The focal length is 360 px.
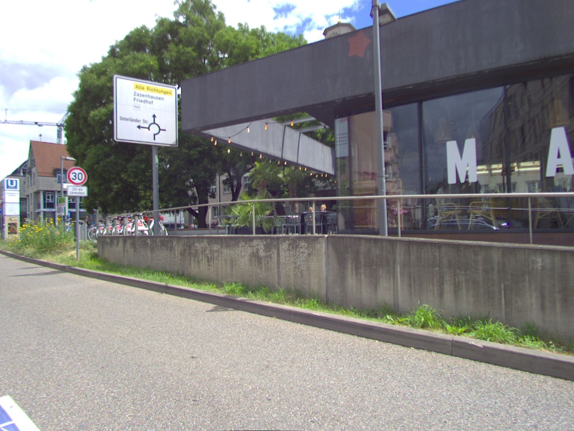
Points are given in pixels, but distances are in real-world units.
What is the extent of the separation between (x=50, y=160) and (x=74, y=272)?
67.0 m

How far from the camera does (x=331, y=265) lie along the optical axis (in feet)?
17.9

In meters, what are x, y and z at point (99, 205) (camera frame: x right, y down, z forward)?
(-14.14, -0.75, 26.04)

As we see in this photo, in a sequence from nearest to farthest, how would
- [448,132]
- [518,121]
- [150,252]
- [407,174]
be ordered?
[448,132]
[150,252]
[518,121]
[407,174]

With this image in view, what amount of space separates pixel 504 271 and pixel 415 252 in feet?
3.16

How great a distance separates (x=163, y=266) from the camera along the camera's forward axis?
28.6 ft

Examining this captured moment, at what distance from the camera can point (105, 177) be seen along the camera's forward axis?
22.8 m

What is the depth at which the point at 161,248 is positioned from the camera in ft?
29.1

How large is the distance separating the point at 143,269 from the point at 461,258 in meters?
7.97

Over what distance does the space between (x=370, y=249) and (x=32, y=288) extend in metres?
7.68

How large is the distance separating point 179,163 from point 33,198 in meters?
56.7

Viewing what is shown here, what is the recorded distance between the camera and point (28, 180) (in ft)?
213

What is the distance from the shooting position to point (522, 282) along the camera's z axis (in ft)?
13.1

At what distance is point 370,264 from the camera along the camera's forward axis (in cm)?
506

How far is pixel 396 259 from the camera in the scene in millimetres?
4864

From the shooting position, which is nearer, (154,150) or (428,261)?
(428,261)

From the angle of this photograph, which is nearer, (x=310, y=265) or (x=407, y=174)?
(x=310, y=265)

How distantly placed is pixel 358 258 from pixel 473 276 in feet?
4.72

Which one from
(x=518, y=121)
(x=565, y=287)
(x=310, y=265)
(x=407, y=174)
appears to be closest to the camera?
(x=565, y=287)

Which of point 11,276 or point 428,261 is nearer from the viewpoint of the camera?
point 428,261

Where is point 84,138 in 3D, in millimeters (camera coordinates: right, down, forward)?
(-15880, -5825, 26964)

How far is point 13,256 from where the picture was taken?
14311mm

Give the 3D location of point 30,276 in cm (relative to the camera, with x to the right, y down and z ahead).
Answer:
(-716, 166, 951)
